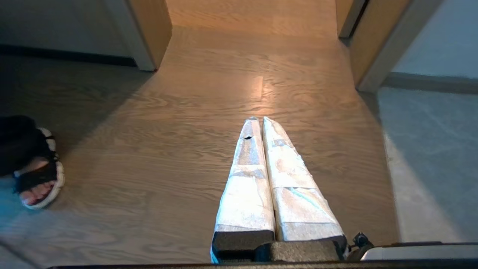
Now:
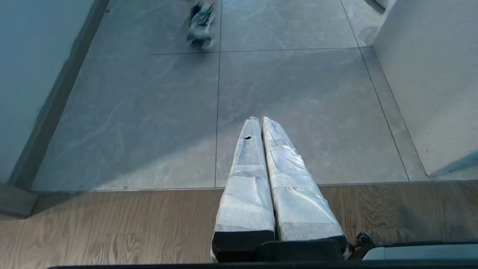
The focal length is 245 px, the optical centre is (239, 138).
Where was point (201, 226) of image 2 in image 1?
[138, 186]
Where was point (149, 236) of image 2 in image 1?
[97, 176]
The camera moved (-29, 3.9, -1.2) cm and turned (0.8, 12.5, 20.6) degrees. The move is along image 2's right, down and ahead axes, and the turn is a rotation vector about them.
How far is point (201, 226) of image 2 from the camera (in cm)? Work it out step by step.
Match in image 1: (138, 186)
Lens distortion: small
Without the rotation = (138, 186) rotated by (-0.8, -12.5, -20.6) degrees = (97, 242)
Parallax in x = 97 - 201 = -104 px
Pixels from centre = 97 - 239 = -142 px
Depth = (focal length * move right - pixels from centre * move ahead) / parallax = (245 * (-29) - (-142) * (-1.2)) / (-104) = (-7105 - 170.4) / (-104) = -7275.4 / (-104) = 70.0 cm
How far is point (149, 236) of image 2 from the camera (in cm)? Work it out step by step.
Match in image 1: (97, 176)
Lens distortion: small
Without the rotation = (97, 176) rotated by (-0.8, -12.5, -20.6) degrees = (43, 252)
Parallax in x = 43 - 149 = -106 px
Pixels from centre = 43 - 239 = -196 px
Depth = (focal length * move right - pixels from centre * move ahead) / parallax = (245 * (-29) - (-196) * (-1.2)) / (-106) = (-7105 - 235.2) / (-106) = -7340.2 / (-106) = 69.2 cm
